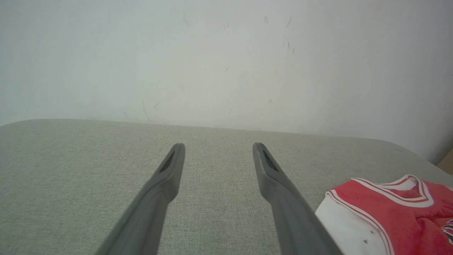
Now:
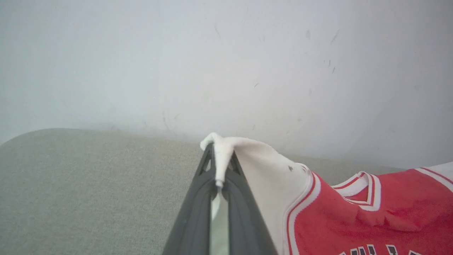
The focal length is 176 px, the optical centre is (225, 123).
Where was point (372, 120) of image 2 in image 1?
[334, 96]
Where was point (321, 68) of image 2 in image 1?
[282, 49]
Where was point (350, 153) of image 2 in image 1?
[320, 129]
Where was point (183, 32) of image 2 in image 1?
[156, 22]
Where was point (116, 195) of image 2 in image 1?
[97, 158]
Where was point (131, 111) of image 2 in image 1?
[111, 102]
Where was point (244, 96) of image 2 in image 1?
[216, 79]
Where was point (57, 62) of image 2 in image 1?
[38, 57]
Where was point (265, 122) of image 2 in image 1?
[239, 104]
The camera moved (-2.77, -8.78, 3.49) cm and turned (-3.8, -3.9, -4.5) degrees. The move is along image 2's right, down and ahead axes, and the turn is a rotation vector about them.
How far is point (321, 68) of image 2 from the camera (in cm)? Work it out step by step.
Same point in image 1: (282, 49)
Lens distortion: small
With the camera's turn undone = (282, 49) rotated by (3.8, 3.9, 4.5) degrees = (304, 38)
Disparity in y = 38 - 68 = -30 px
Pixels from centre = 38 - 123 = -85 px
Depth = (focal length · move down - pixels from centre · move ahead) / disparity = (176 · (-8.78) - (-85) · 3.49) / (-30) = (-1545.28 - (-296.65)) / (-30) = -1248.63 / (-30) = 41.6 cm
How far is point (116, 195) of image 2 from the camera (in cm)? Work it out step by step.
Same point in image 1: (97, 158)
Lens distortion: small
With the camera's turn undone = (97, 158) rotated by (3.8, 3.9, 4.5) degrees = (114, 136)
Disparity in y = 136 - 195 = -59 px
Pixels from centre = 136 - 123 = 13 px
Depth = (focal length · move down - pixels from centre · move ahead) / disparity = (176 · (-8.78) - 13 · 3.49) / (-59) = (-1545.28 - 45.37) / (-59) = -1590.65 / (-59) = 27.0 cm
